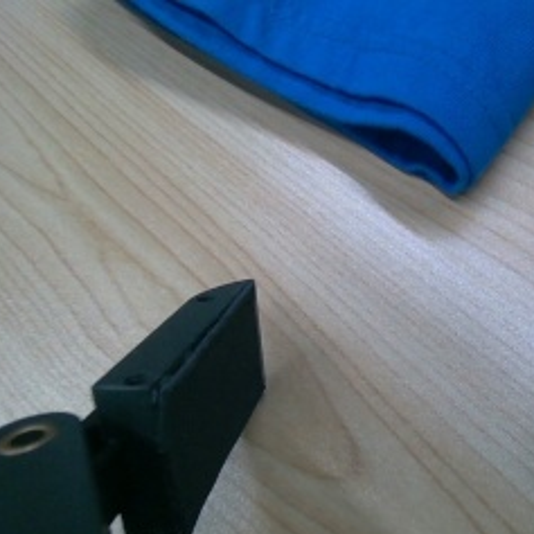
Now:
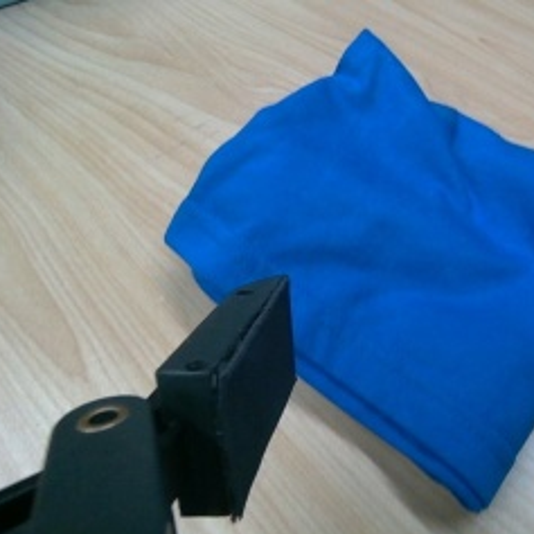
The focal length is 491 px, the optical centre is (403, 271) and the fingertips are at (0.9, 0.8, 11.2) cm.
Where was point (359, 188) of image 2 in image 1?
out of view
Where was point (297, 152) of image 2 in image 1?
out of view
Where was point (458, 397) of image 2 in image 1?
[429, 47]
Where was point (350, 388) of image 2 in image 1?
[293, 69]
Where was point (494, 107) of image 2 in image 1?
out of view
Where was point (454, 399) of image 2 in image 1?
[423, 50]
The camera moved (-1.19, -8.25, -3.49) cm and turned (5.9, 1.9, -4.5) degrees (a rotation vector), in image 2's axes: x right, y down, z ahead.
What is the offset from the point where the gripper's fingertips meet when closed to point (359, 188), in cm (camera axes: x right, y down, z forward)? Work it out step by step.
Same point in image 1: out of view, so can't triangulate
Depth by eye ≈ 19.8 cm
Right of the camera = (x - centre x) × depth / focal length = (359 - 403) × 19.8 / 491 = -1.8 cm
Down from the camera = (y - centre y) × depth / focal length = (188 - 271) × 19.8 / 491 = -3.3 cm
Offset = (right, down, depth) - fingertips = (-1.8, -3.3, 19.8) - (0.9, 0.8, 11.2) = (-2.7, -4.1, 8.6) cm
Between the fingers? no
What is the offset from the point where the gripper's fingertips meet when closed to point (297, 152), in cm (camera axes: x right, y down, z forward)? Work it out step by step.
Same point in image 1: out of view, so can't triangulate
Depth by eye ≈ 19.9 cm
Right of the camera = (x - centre x) × depth / focal length = (297 - 403) × 19.9 / 491 = -4.3 cm
Down from the camera = (y - centre y) × depth / focal length = (152 - 271) × 19.9 / 491 = -4.8 cm
Offset = (right, down, depth) - fingertips = (-4.3, -4.8, 19.9) - (0.9, 0.8, 11.2) = (-5.2, -5.6, 8.7) cm
Between the fingers? no
